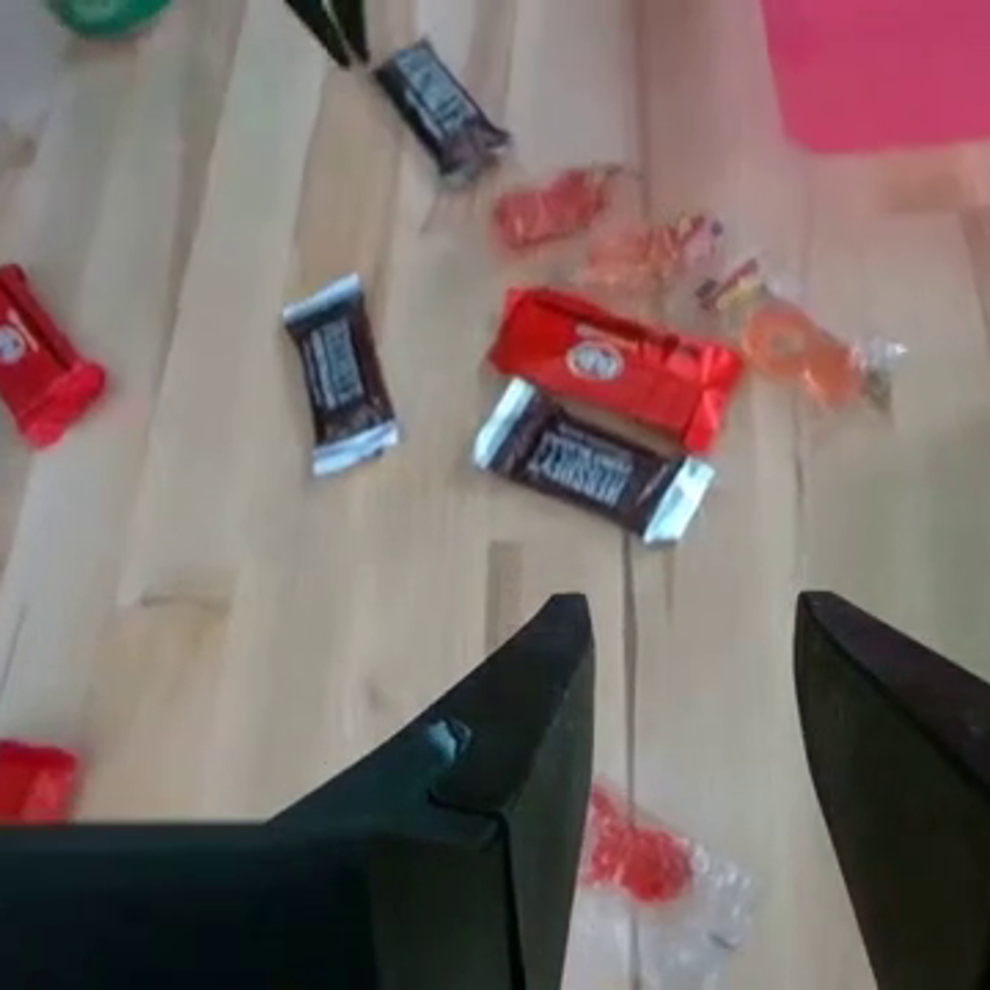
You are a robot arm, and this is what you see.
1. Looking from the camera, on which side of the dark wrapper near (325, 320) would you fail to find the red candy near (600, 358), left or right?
Left.
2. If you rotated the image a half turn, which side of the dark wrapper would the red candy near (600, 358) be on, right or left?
Left.
